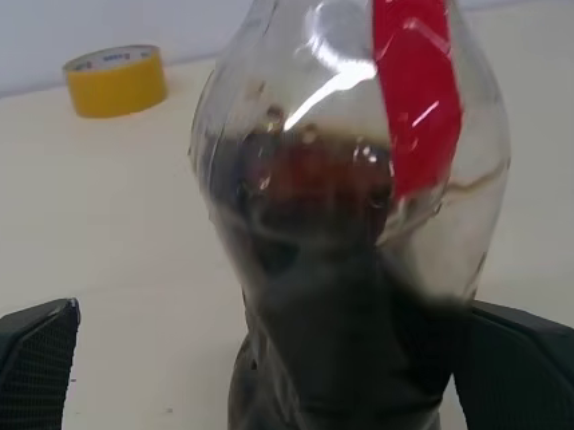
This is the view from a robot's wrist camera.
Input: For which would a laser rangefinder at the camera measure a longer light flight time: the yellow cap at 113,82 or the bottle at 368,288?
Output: the yellow cap
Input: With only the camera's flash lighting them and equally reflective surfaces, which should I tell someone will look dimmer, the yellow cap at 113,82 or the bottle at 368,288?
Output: the yellow cap
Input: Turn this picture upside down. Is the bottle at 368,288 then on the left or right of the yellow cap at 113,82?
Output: left
